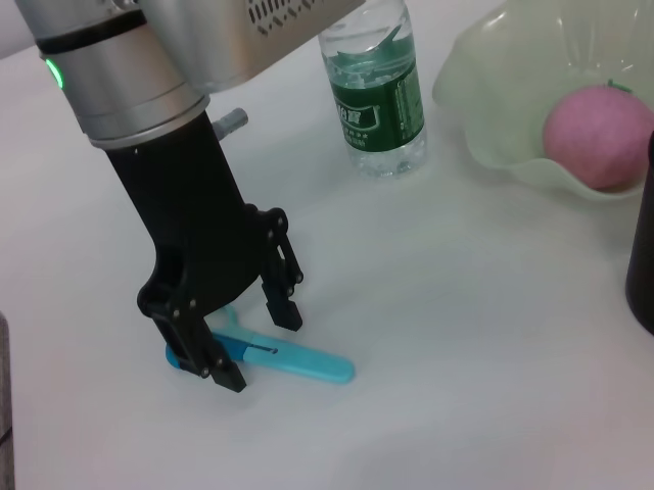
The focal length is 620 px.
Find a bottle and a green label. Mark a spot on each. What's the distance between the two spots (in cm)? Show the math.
Bottle: at (369, 50), depth ~ 37.8 cm
Green label: at (382, 117), depth ~ 40.8 cm
Gap in the image plane ~ 3.6 cm
Depth gap = 40.8 - 37.8 = 3.0 cm
Straight-line distance = sqrt(gap in the image plane**2 + depth gap**2) = sqrt(3.6**2 + 3.0**2) = 4.7 cm
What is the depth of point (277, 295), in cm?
35.4
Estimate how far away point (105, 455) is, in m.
0.35
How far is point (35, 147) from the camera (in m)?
0.59
